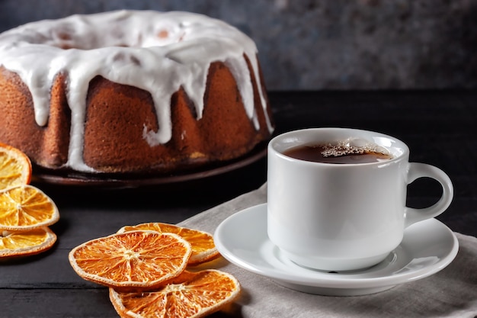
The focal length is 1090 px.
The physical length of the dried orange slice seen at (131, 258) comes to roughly 7.2 cm.
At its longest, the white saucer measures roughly 13.6 cm.
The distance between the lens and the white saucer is 61.3 cm.
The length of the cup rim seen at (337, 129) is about 8.4 cm.
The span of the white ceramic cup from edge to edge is 8.2 cm.
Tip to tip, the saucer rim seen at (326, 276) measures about 12.8 cm.
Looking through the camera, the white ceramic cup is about 62.5 cm away.
